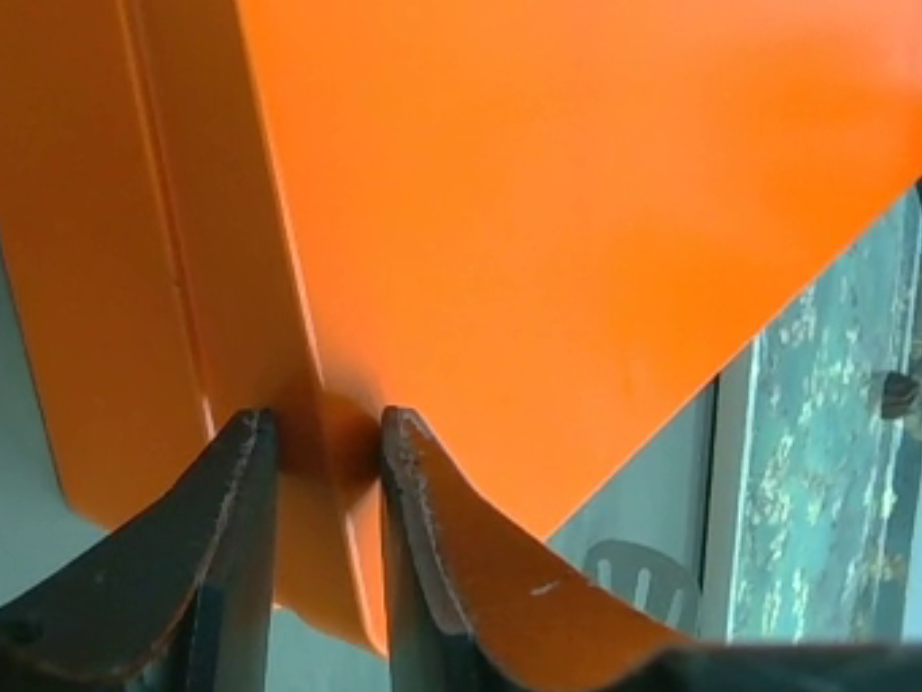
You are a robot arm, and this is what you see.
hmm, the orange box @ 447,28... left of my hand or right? Hmm, right.
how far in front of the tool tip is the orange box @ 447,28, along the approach Around 4.7 centimeters to go.
